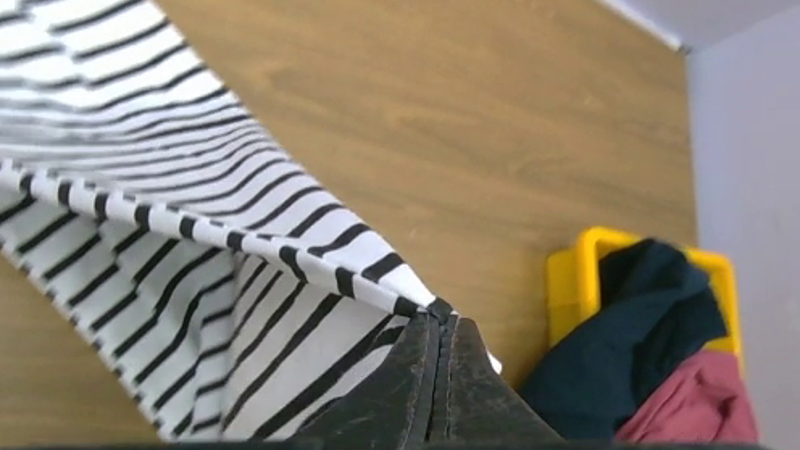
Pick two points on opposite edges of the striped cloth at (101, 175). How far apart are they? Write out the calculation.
Real size ≈ 15.9 cm
Edge pixels: (10, 260), (211, 74)
Apparent size = √((211 - 10)² + (260 - 74)²) = 274 px
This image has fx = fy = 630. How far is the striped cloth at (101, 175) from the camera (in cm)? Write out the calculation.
Distance = focal length × real size / apparent size = 630 × 15.9 / 274 = 36.6 cm
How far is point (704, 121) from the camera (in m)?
0.830
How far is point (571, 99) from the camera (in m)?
0.654
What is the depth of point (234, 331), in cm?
33.7
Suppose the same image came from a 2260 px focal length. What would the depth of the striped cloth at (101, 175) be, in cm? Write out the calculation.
Distance = focal length × real size / apparent size = 2260 × 15.9 / 274 = 131.1 cm
